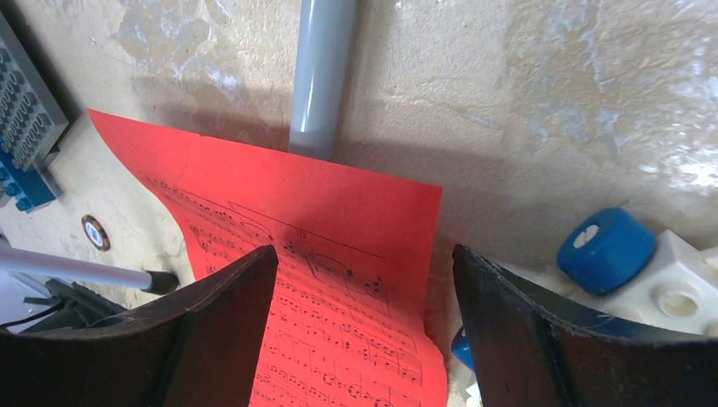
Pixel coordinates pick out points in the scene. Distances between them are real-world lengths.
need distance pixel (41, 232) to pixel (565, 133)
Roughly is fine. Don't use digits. fifty-nine centimetres
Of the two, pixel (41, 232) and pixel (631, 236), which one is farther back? pixel (41, 232)
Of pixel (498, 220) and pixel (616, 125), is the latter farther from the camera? no
